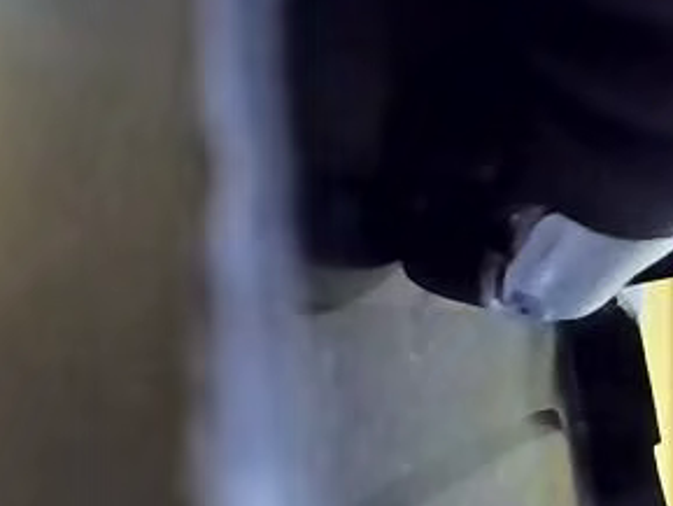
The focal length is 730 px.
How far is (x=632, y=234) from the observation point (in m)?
0.099

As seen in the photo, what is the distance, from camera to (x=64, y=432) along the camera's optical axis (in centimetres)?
7.8

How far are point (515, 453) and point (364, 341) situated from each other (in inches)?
2.11

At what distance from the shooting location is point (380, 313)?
0.393 ft

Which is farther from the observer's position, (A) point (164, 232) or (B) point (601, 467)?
(B) point (601, 467)

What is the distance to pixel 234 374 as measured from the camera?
0.305ft

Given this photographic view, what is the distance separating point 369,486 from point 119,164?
0.200ft

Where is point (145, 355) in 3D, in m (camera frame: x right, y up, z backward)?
(-0.023, -0.012, -0.085)

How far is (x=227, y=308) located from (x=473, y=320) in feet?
0.209

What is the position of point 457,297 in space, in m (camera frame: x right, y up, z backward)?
(0.018, -0.007, -0.115)

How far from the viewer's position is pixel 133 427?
81 millimetres

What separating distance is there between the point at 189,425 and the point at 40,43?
4.9cm

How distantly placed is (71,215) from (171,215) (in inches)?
0.48

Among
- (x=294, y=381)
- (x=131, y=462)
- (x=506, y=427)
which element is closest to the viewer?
(x=131, y=462)

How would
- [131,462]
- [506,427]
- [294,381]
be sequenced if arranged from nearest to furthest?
[131,462], [294,381], [506,427]

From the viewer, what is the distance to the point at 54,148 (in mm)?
87

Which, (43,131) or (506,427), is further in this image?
(506,427)

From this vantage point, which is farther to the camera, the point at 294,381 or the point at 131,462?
the point at 294,381

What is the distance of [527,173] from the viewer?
99 mm

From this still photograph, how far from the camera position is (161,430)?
0.272ft

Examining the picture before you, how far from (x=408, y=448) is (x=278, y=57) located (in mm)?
65

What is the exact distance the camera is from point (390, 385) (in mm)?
122

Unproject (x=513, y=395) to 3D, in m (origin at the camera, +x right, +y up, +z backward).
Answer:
(0.036, -0.029, -0.154)
